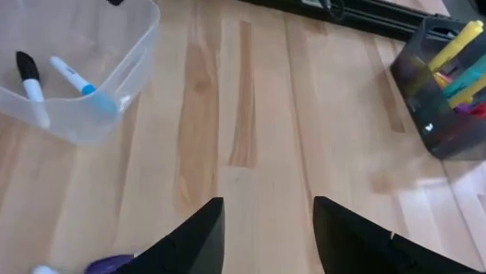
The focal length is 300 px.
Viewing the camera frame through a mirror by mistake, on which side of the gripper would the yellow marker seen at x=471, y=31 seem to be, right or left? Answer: left
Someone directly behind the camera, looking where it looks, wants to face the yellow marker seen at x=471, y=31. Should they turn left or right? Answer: right
